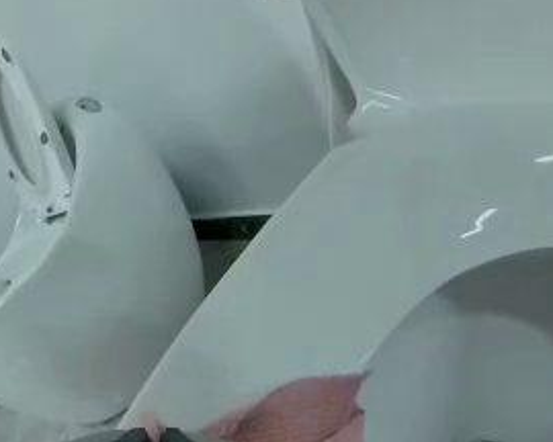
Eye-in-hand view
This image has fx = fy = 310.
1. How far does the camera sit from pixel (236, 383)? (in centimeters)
12.5 cm.
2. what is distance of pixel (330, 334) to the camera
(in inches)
5.5 in.
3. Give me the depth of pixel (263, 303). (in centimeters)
14.5 cm.
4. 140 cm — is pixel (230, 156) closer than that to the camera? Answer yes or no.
Yes.
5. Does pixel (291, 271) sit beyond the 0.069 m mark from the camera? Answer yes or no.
Yes.
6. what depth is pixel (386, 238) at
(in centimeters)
17.2 cm.
